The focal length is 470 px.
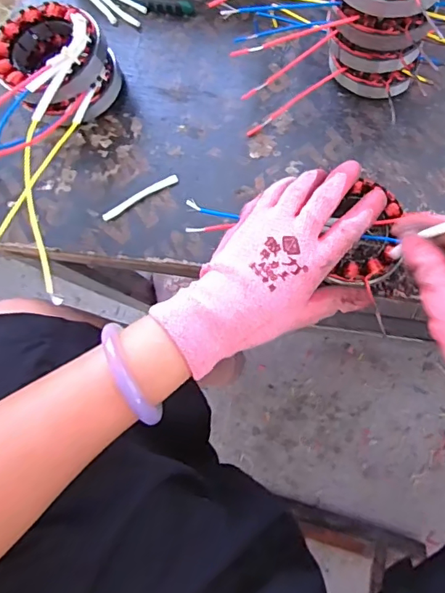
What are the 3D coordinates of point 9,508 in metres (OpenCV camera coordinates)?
(-0.107, 0.104, 0.323)

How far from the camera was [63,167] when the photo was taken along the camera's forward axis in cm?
43.0

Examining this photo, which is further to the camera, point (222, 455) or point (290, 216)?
point (222, 455)

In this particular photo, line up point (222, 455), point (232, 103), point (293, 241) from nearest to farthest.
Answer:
1. point (293, 241)
2. point (232, 103)
3. point (222, 455)

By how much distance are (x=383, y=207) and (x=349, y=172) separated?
38mm

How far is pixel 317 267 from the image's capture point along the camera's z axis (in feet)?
1.082

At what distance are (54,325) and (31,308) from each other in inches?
1.02

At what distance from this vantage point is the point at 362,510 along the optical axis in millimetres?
872

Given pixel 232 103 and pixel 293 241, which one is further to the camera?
pixel 232 103

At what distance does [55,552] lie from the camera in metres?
0.397

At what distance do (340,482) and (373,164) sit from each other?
2.129 feet

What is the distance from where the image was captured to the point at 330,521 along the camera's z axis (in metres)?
0.841

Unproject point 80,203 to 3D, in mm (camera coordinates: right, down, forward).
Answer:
(-115, -87, 425)

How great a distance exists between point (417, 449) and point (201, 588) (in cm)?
53.8

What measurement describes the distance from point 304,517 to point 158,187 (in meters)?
0.639

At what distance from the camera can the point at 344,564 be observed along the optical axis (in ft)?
2.887

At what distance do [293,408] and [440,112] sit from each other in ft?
2.106

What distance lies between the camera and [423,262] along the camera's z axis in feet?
0.934

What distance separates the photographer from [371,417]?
2.868 ft

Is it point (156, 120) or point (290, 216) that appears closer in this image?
point (290, 216)

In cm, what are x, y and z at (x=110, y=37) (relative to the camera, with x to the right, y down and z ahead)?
(-10.9, -25.6, 44.3)

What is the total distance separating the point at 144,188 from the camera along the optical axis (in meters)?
0.416

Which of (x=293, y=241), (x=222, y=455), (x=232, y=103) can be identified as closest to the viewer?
(x=293, y=241)
